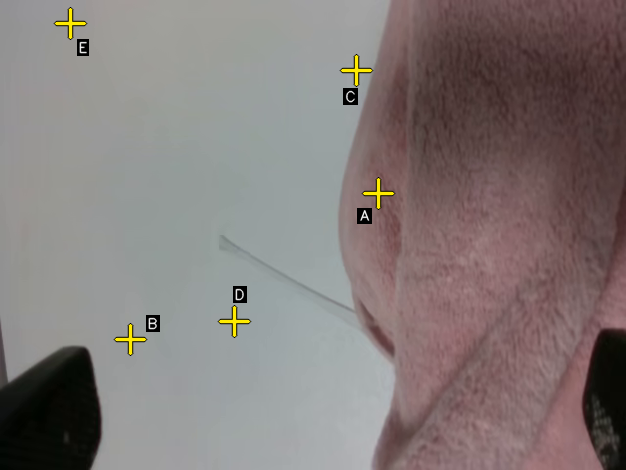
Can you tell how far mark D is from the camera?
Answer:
0.246 metres
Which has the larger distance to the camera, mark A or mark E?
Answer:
mark E
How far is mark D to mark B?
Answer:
0.069 metres
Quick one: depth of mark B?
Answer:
0.285 metres
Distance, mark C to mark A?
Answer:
0.041 metres
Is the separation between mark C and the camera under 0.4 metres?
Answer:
yes
